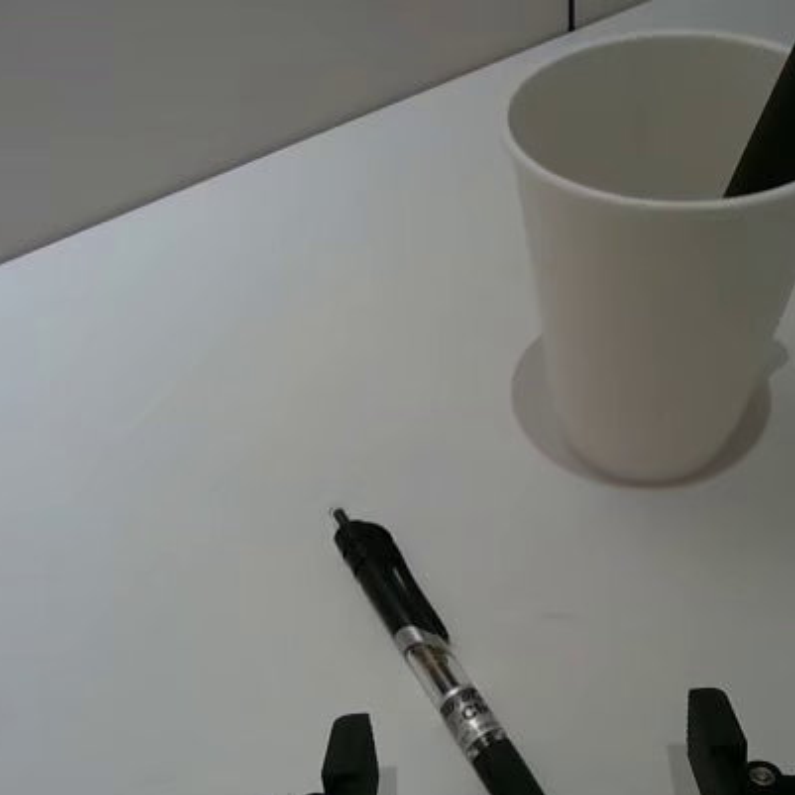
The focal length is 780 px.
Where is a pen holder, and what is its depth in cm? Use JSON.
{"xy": [682, 298], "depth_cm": 20.0}
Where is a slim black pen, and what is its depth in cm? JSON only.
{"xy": [456, 694], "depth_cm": 21.8}
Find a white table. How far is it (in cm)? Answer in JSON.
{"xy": [100, 498], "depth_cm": 27.2}
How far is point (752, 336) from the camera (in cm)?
22.2
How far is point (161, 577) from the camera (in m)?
0.25
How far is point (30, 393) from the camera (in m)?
0.31
